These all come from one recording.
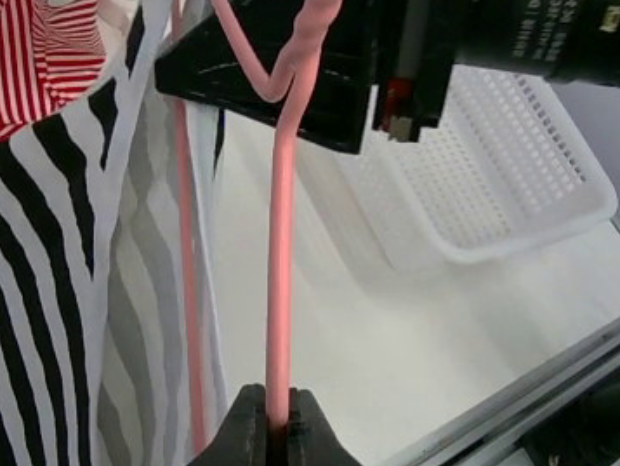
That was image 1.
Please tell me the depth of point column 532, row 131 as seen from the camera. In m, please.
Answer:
0.754 m.
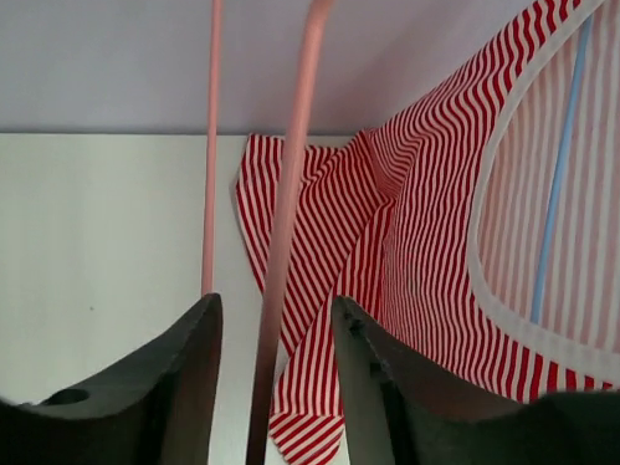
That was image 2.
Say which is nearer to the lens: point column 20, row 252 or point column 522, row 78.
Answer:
Point column 522, row 78.
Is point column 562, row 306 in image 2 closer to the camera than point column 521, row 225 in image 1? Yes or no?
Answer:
Yes.
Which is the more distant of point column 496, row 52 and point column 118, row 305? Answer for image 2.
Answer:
Point column 118, row 305.
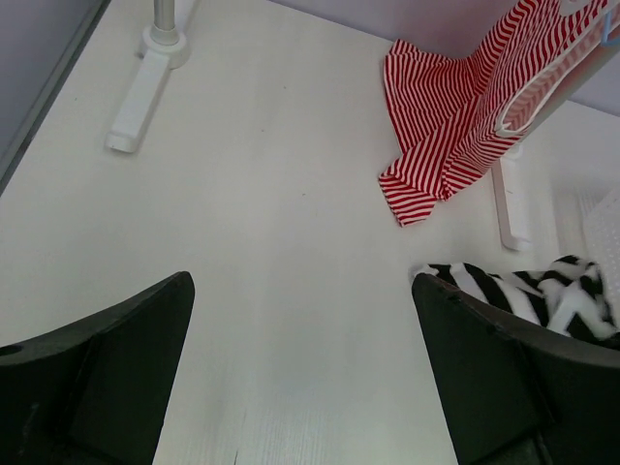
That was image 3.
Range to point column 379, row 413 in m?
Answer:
0.392 m.
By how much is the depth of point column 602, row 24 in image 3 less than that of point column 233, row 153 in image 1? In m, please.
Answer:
0.360 m.
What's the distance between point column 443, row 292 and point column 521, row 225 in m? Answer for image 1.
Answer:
0.151 m.
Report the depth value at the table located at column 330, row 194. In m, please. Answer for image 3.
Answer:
0.493 m.
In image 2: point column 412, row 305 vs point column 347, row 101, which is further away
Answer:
Point column 347, row 101.
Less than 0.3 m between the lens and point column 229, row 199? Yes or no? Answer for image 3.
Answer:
No.
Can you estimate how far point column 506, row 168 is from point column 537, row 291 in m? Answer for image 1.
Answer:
0.144 m.
